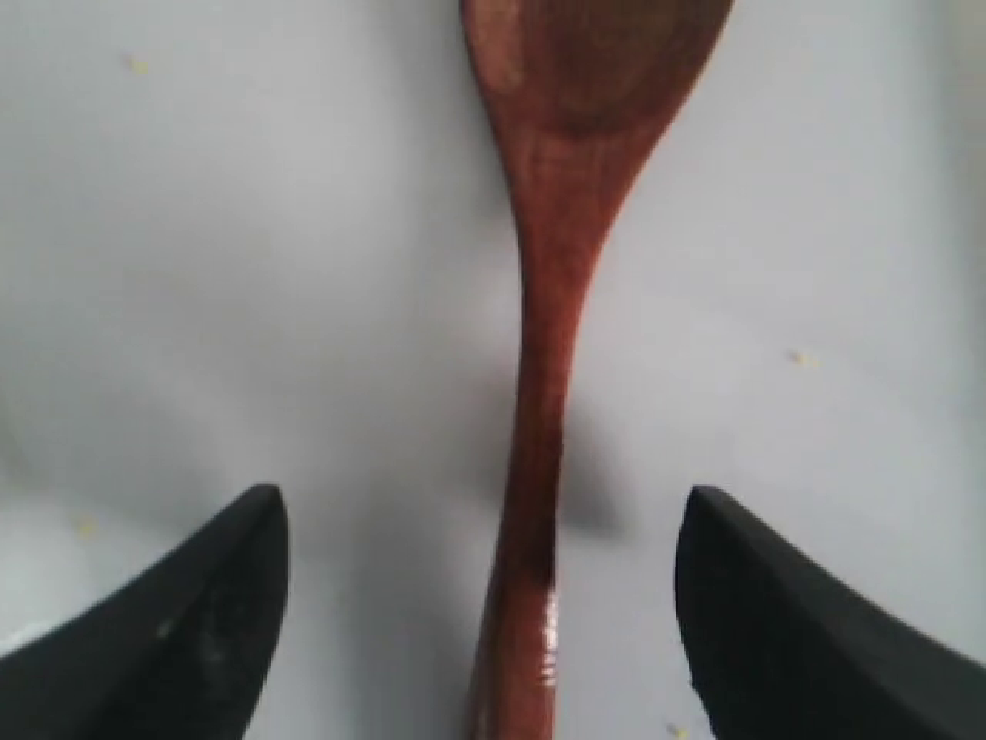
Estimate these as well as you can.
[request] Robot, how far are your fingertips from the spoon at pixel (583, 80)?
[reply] around 7.2 cm
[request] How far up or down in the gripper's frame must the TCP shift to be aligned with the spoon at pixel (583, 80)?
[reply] 6.8 cm up
